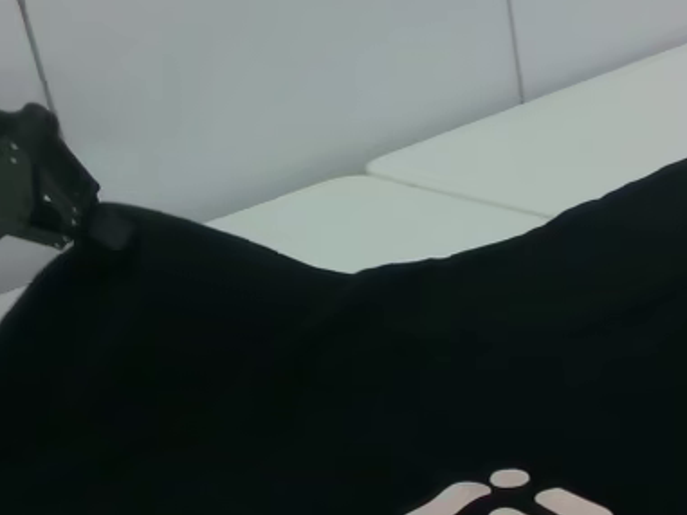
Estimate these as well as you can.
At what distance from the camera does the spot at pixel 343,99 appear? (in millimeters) 861 millimeters.
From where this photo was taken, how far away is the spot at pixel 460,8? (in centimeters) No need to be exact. 89 centimeters.
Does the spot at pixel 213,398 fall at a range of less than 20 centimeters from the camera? Nope.
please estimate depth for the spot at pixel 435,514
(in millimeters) 389 millimeters.
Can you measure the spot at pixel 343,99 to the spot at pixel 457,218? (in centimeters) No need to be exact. 21 centimeters.
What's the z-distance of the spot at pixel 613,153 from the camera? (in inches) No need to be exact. 30 inches.
